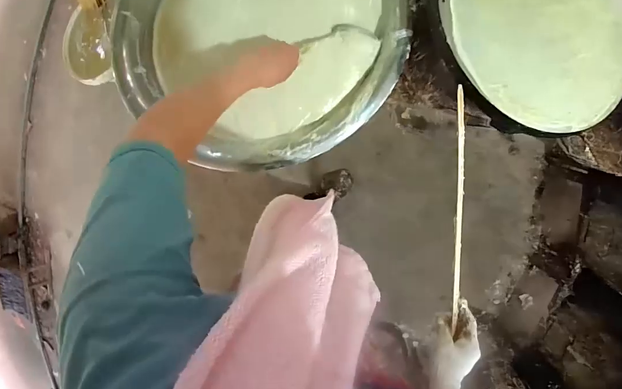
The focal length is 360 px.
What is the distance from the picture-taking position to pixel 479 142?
120.6cm

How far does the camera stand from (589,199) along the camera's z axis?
0.911m

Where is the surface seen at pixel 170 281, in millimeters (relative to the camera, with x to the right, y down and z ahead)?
(-93, 54, 216)

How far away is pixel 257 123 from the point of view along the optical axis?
0.678 metres

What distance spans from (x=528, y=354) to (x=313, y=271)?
1181 mm

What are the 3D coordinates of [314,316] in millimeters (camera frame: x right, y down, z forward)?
(1, 85, 241)

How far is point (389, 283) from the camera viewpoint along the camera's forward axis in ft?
4.545

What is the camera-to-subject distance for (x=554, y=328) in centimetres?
94.5

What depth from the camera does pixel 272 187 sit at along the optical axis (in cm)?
130.6

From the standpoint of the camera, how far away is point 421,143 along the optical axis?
1239 millimetres

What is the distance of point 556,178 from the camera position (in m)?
1.265

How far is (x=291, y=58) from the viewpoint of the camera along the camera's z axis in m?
0.530

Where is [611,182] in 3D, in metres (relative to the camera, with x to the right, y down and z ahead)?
(0.886, -0.057, 0.788)
